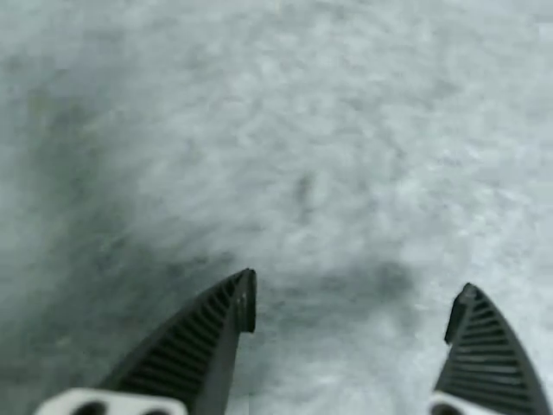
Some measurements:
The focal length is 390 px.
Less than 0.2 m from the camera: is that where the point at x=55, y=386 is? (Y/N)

Y

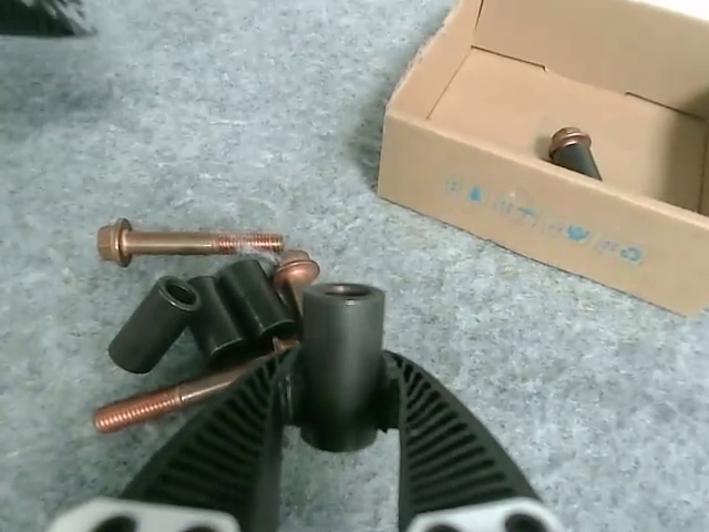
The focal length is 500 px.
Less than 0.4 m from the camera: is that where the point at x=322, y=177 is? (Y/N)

Y

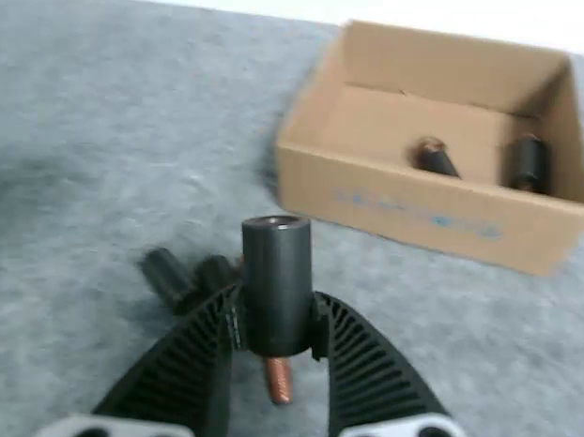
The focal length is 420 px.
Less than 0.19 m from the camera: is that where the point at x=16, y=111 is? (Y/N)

N

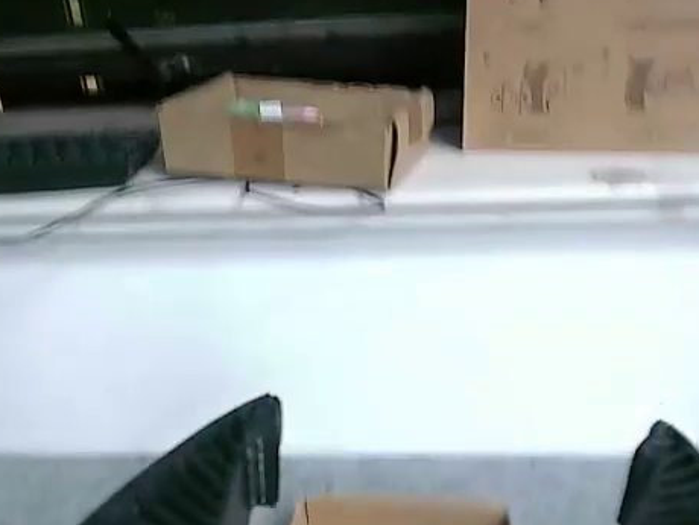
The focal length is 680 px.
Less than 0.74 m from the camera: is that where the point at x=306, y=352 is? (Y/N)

Y

